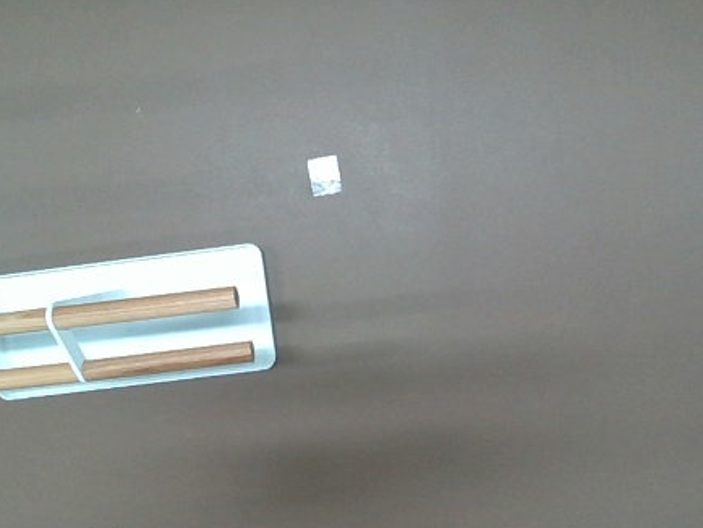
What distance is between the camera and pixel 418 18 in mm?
523

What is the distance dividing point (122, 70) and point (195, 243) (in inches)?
6.04

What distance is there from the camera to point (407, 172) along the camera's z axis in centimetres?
52.6

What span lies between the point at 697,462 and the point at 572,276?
19.6 centimetres

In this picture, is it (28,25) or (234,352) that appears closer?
(234,352)

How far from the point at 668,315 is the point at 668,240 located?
0.062m

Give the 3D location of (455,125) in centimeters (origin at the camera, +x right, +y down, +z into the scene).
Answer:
(8.6, -11.3, 52.5)

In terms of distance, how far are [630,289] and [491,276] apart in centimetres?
11.8

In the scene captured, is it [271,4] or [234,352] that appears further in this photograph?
[271,4]

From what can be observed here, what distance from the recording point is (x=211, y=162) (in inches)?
20.76

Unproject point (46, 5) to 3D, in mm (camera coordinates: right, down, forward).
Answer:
(-250, -211, 526)

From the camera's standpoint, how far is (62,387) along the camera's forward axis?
53.0 centimetres

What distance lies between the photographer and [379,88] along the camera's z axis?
1.721ft

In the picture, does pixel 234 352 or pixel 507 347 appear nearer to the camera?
pixel 234 352

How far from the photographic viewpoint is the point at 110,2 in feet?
1.725

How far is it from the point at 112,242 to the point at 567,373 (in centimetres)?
40.0

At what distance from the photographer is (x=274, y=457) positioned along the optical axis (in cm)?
53.1

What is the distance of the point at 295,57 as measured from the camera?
52.5 centimetres

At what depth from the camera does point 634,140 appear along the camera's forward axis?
1.715ft

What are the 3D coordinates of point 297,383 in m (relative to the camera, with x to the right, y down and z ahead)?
(-0.046, 0.102, 0.530)

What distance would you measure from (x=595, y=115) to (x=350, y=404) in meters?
0.313
